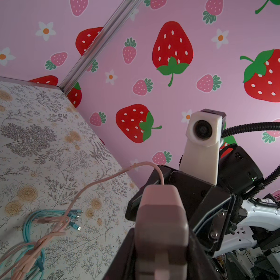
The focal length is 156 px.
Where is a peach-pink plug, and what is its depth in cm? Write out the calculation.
Location: (162, 217)
Edges: (134, 232), (189, 232)
Apparent size = 189 − 134 = 55 px
Actual size ≈ 2.6 cm
Distance from the camera = focal length × actual size ÷ apparent size = 156 × 2.6 ÷ 55 = 7.4 cm
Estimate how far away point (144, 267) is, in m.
0.07
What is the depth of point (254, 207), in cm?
33.3
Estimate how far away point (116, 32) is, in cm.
65.3
